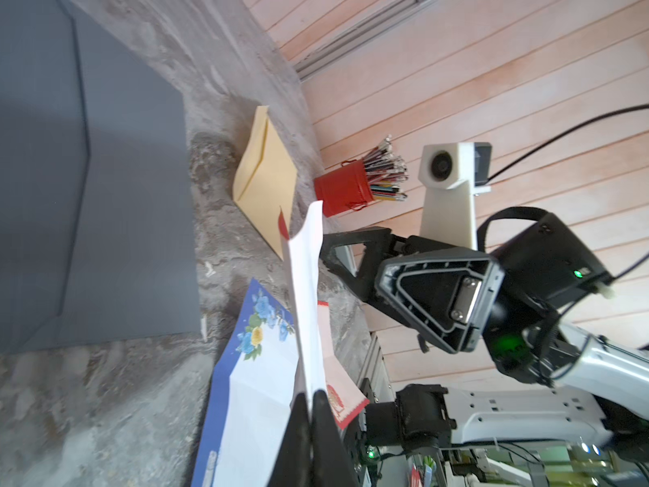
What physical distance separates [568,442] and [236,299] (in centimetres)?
47.1

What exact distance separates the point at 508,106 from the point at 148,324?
79.7cm

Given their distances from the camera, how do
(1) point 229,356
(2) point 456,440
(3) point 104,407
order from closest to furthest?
(3) point 104,407, (1) point 229,356, (2) point 456,440

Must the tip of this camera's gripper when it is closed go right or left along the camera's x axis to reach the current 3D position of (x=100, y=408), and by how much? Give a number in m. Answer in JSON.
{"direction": "left", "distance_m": 0.117}

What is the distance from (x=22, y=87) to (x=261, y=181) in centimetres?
24.3

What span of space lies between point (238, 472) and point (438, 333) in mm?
187

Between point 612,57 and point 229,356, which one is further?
point 612,57

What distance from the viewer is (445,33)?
664 millimetres

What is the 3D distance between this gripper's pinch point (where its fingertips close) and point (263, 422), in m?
0.199

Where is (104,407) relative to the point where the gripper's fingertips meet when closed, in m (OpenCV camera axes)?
(-0.116, 0.031, 0.048)

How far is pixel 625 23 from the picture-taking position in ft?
1.914

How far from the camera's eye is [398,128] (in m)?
0.722

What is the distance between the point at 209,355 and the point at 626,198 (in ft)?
2.819

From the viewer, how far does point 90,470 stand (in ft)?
0.425

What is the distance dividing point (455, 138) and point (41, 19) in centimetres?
72.9

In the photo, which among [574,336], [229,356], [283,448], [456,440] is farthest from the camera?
[456,440]

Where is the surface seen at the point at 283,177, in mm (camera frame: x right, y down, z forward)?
(-69, -100, 449)

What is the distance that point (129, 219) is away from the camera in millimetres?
183

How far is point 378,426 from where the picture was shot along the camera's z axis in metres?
0.452

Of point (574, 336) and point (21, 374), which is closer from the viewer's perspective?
point (21, 374)

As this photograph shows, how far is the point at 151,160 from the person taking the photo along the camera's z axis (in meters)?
0.213

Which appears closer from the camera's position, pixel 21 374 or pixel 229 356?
pixel 21 374

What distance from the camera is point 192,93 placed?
0.286 meters

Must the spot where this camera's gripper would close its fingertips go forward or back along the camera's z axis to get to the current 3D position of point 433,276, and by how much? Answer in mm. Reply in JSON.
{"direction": "forward", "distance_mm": 101}

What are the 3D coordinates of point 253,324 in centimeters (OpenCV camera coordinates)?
(-6.8, 7.2, 25.5)

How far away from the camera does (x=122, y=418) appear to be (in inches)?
5.86

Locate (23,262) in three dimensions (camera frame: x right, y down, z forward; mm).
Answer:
(-147, 8, 127)
